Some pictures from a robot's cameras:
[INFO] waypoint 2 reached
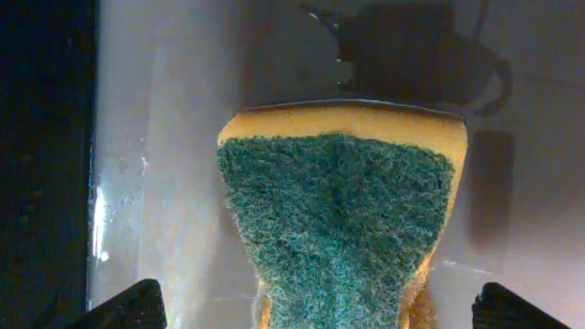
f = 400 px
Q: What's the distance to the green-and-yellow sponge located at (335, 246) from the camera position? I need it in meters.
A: 0.085 m
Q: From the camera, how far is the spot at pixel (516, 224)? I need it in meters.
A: 0.102 m
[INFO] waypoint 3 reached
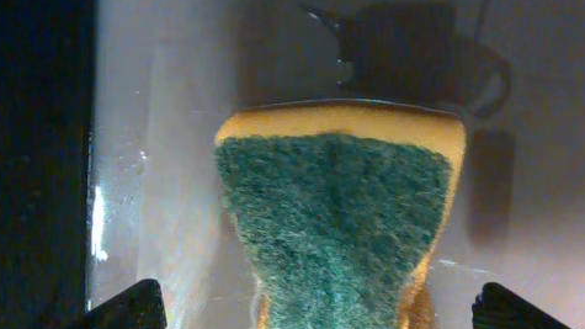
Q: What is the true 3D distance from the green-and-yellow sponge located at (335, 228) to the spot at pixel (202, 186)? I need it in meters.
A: 0.049 m
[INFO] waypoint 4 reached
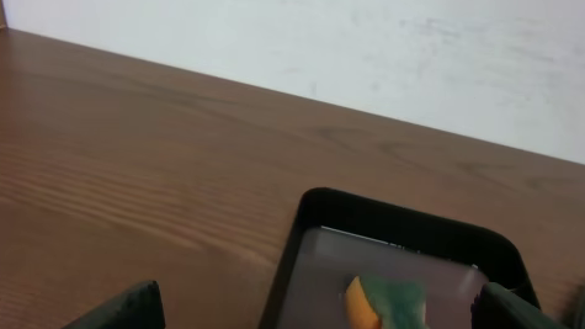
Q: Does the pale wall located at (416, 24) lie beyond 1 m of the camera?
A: No
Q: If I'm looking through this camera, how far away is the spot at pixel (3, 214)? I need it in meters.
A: 0.325 m
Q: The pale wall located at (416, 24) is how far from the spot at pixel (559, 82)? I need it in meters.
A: 0.218 m
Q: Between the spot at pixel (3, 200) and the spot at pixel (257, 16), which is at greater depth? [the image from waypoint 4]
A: The spot at pixel (257, 16)
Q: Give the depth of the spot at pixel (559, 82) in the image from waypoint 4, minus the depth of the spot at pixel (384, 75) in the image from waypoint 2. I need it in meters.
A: 0.429 m
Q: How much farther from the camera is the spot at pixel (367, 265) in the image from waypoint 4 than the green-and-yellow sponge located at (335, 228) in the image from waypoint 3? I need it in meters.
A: 0.249 m
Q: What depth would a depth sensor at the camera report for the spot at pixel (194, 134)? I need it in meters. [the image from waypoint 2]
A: 0.114 m
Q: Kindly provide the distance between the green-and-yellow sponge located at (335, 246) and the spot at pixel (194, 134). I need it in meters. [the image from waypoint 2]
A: 0.054 m
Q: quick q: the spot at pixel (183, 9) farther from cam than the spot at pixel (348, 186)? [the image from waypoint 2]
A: Yes
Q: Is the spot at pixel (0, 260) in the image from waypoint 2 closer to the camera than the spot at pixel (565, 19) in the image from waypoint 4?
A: Yes
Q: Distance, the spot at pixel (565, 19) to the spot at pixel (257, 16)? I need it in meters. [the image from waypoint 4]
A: 0.407 m
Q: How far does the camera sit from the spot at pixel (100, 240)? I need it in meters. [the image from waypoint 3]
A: 0.131 m
